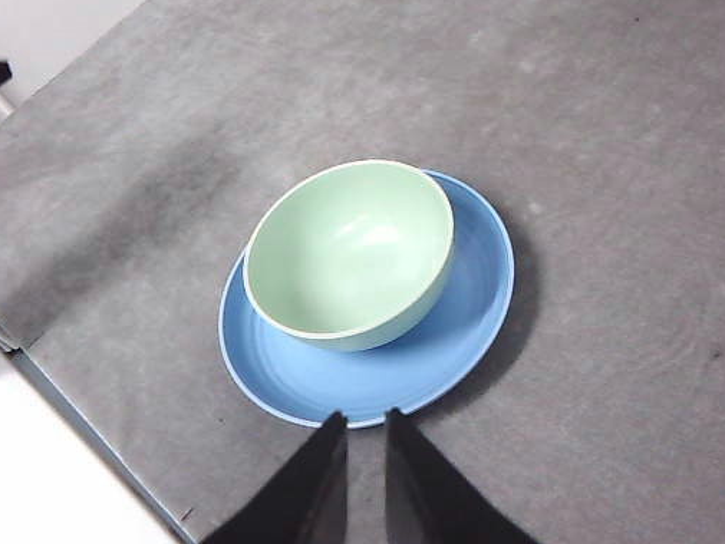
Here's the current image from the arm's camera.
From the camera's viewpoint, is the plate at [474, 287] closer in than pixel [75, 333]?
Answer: yes
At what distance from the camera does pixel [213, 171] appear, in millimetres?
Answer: 561 millimetres
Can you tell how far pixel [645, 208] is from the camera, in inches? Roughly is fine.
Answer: 16 inches
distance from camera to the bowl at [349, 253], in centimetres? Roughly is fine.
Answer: 45 centimetres
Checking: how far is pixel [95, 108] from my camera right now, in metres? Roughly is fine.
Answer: 0.68 metres
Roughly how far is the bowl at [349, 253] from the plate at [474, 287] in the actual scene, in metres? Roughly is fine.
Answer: 0.09 metres
